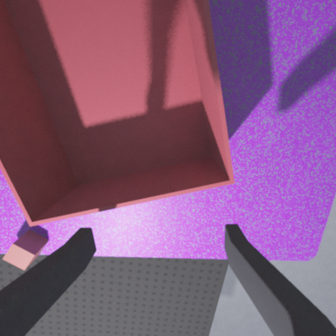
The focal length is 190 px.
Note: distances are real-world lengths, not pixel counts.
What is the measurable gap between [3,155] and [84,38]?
137mm

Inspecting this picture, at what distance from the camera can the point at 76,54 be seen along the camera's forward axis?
21.0 centimetres

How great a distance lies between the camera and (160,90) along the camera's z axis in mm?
216

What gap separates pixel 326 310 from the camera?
60.19 inches

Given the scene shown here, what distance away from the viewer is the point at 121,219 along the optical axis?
269mm

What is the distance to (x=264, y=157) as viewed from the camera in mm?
236

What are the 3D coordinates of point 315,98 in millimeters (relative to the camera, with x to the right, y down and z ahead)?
(171, -80, 214)

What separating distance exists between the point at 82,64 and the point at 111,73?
0.031 m

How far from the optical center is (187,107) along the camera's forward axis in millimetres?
220

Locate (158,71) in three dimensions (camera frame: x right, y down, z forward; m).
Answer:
(-0.009, -0.104, 0.211)

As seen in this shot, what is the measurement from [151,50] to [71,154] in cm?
14.9

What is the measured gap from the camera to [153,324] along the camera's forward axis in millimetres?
330

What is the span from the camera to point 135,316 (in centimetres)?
32.6

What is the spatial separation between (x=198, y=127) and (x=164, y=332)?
348 millimetres

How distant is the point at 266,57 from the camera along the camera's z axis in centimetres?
20.4

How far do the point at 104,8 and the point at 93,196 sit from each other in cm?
18.6

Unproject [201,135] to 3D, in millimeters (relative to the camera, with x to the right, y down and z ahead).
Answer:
(40, -38, 229)
